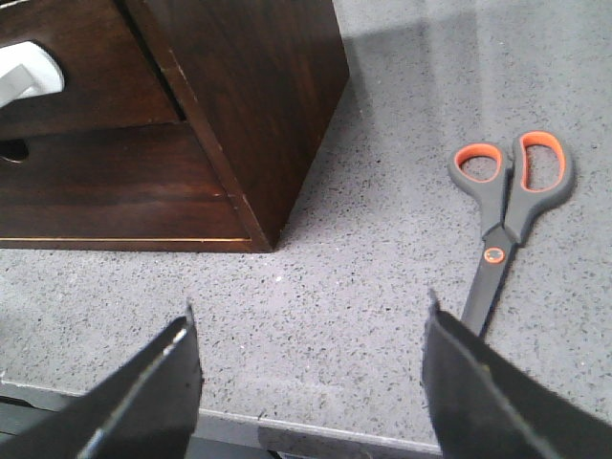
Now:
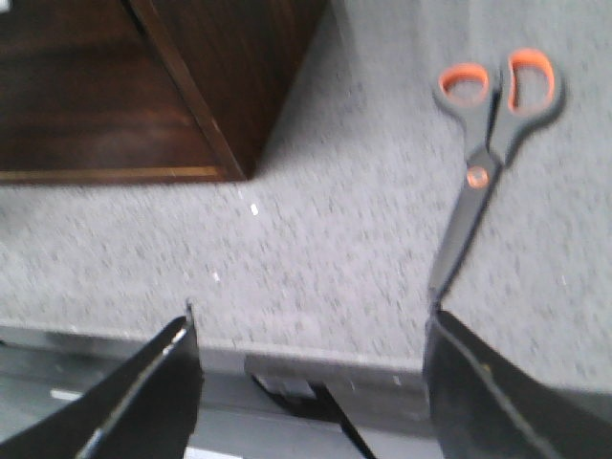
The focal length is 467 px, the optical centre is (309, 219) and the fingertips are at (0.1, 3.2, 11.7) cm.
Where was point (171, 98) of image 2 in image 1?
[204, 172]
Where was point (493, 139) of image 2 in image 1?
[508, 217]
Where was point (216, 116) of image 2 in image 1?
[245, 189]
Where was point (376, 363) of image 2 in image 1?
[399, 442]
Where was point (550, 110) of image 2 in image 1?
[561, 190]
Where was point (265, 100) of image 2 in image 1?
[289, 174]
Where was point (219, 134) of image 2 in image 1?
[246, 204]
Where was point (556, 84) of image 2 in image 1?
[566, 165]
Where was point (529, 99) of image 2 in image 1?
[541, 179]
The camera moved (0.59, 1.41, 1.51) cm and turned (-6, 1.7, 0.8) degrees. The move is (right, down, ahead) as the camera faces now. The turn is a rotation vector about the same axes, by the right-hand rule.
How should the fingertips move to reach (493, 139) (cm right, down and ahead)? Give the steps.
Same point in image 1: (508, 217)
Lens distortion: small
With the camera's turn undone = (508, 217) rotated by (6, -1.7, -0.8) degrees = (493, 166)
Disparity in y = 166 - 139 = 27 px
Pixels from centre = 166 - 219 = -53 px
Depth = (focal length * move down - pixels from centre * move ahead) / disparity = (467 * 1.41 - (-53) * 1.51) / 27 = (658.47 - (-80.03)) / 27 = 738.5 / 27 = 27.4 cm
Right of the camera ≈ 10.6 cm
Down from the camera ≈ -4.6 cm
Offset = (right, down, depth) - fingertips = (10.6, -4.6, 27.4) - (0.1, 3.2, 11.7) = (10.5, -7.8, 15.7) cm
Would closing now pinch that exact spot? no
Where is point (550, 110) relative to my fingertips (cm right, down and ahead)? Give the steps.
Same point in image 1: (561, 190)
Lens distortion: small
With the camera's turn undone = (561, 190) rotated by (6, -1.7, -0.8) degrees = (546, 138)
Disparity in y = 138 - 110 = 28 px
Pixels from centre = 138 - 219 = -81 px
Depth = (focal length * move down - pixels from centre * move ahead) / disparity = (467 * 1.41 - (-81) * 1.51) / 28 = (658.47 - (-122.31)) / 28 = 780.78 / 28 = 27.9 cm
Right of the camera ≈ 14.2 cm
Down from the camera ≈ -6.4 cm
Offset = (right, down, depth) - fingertips = (14.2, -6.4, 27.9) - (0.1, 3.2, 11.7) = (14.1, -9.6, 16.2) cm
Would closing now pinch that exact spot? no
